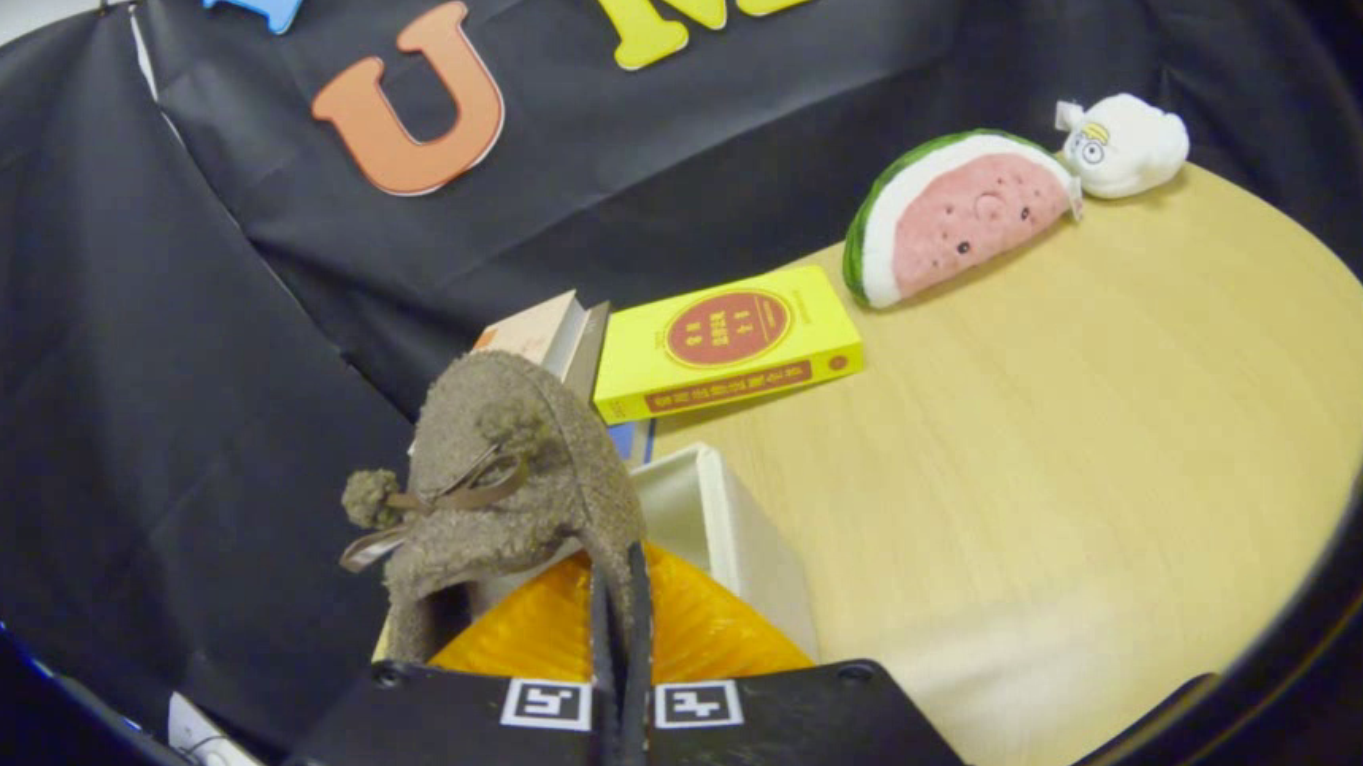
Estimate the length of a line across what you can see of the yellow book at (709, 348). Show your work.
True span ≈ 26.3 cm
Edges: (599, 375), (848, 314)
Span in pixels = √((848 - 599)² + (375 - 314)²) = 256 px
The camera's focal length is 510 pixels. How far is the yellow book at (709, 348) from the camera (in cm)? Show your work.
Distance = focal length × true span / span in pixels = 510 × 26.3 / 256 = 52.4 cm
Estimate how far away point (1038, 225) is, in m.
0.444
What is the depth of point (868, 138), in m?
0.705
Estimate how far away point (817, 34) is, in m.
0.630
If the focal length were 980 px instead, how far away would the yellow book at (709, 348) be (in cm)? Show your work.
Distance = focal length × true span / span in pixels = 980 × 26.3 / 256 = 100.7 cm
